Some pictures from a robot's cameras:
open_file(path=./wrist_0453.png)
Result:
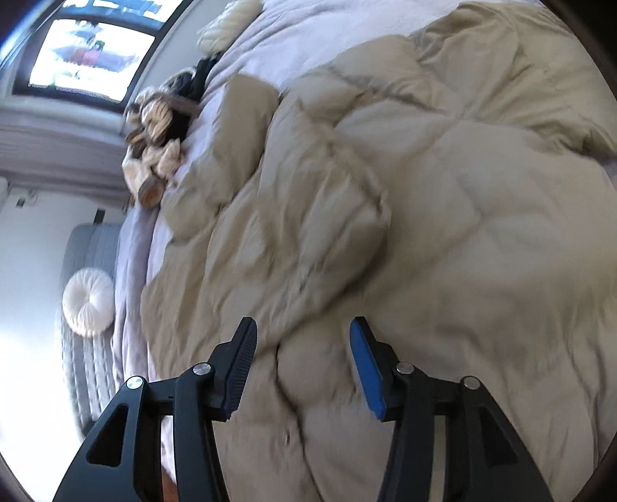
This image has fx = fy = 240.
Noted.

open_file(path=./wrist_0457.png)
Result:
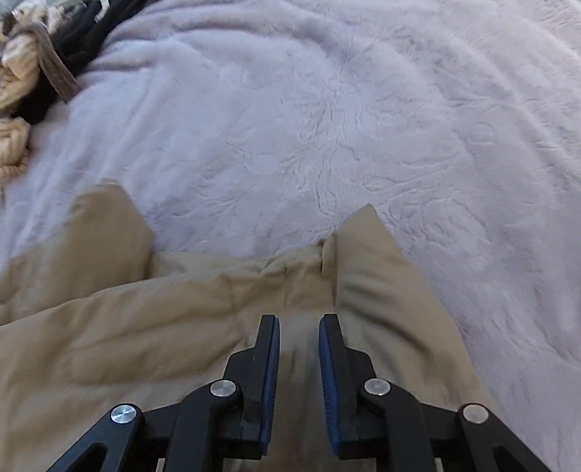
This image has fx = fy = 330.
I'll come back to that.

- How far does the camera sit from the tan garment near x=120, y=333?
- 131mm
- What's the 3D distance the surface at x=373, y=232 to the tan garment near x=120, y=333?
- 123mm
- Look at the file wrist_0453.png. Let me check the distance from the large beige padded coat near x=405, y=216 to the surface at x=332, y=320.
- 76mm
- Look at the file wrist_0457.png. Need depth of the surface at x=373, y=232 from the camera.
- 140mm
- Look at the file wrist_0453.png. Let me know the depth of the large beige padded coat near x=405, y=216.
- 122mm
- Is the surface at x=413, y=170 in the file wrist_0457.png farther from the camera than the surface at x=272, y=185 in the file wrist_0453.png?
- Yes
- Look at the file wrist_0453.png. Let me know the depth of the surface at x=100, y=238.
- 1209mm
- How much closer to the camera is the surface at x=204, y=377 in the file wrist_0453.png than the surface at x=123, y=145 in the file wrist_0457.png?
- 253mm
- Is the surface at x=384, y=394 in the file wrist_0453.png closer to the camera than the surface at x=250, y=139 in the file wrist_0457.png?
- Yes
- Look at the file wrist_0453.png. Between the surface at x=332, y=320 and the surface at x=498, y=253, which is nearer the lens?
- The surface at x=498, y=253
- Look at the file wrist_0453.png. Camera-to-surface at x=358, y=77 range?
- 148mm
